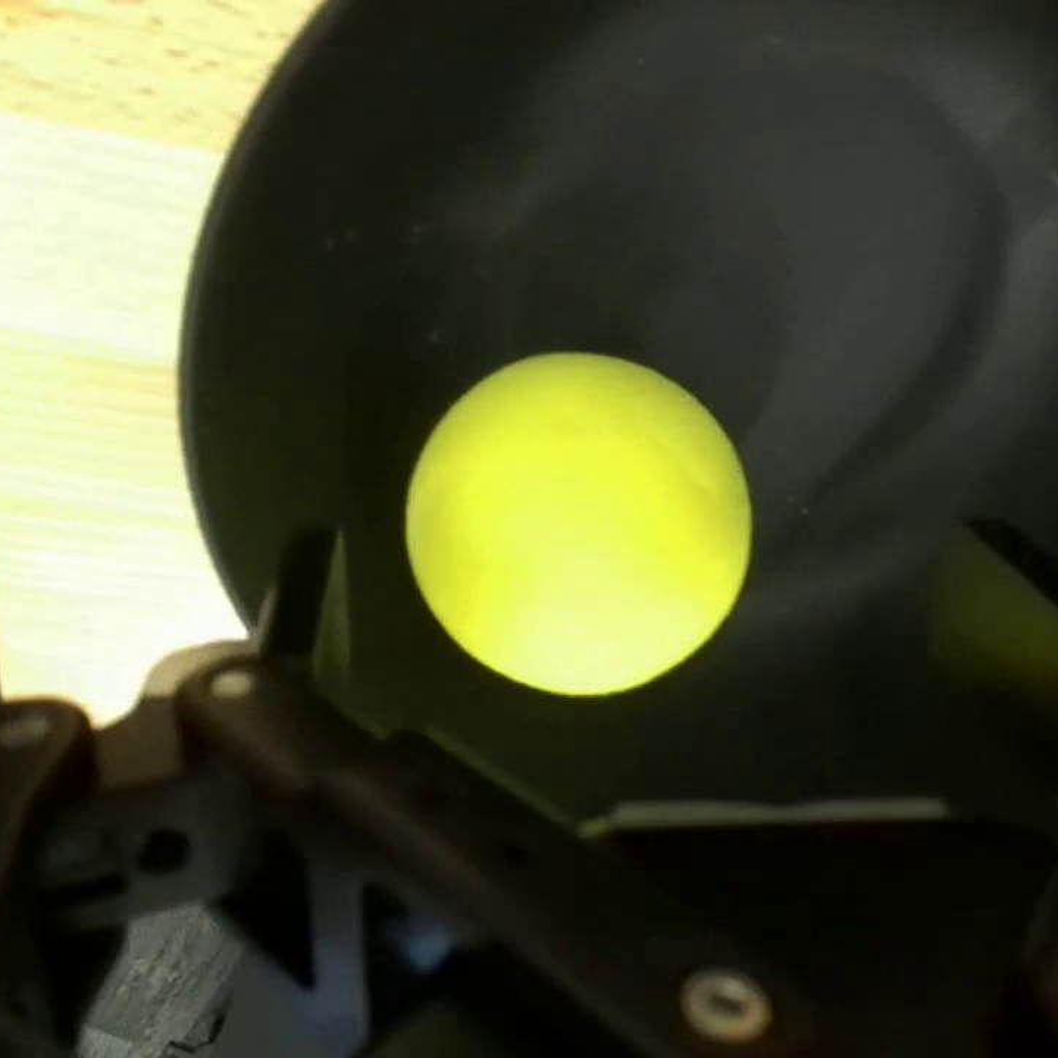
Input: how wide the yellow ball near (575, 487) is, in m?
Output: Best guess: 0.053 m.
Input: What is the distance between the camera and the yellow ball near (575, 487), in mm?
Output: Depth: 155 mm.
